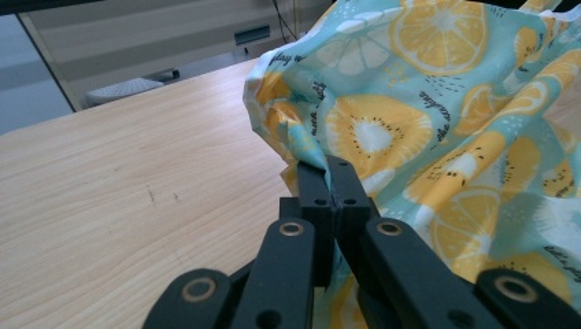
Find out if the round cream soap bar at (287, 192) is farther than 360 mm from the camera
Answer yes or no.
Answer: Can't see any round cream soap bar.
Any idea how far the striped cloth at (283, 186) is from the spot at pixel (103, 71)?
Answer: No striped cloth visible.
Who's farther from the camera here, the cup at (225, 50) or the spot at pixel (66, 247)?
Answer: Not in this picture.
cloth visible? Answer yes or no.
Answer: Yes.
